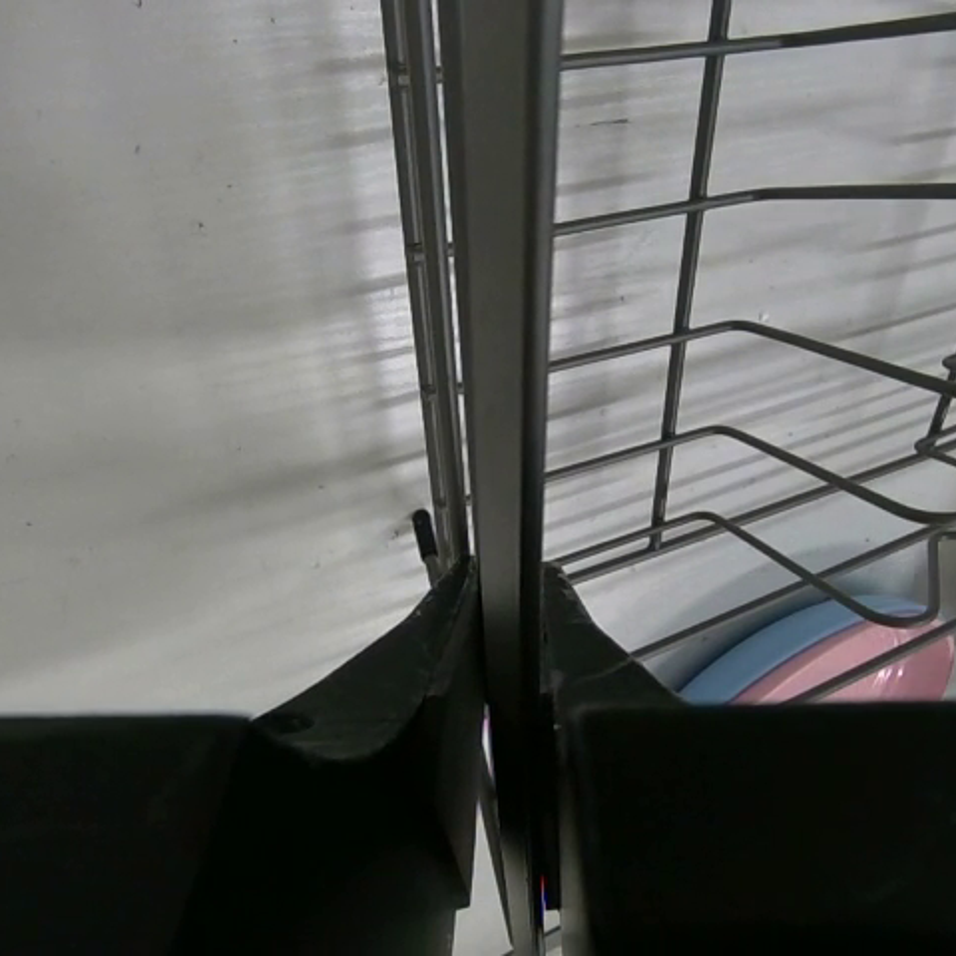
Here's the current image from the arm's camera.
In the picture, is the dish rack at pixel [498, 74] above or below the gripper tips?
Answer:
above
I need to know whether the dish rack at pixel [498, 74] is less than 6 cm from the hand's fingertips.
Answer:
no
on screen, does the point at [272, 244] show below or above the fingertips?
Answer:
above
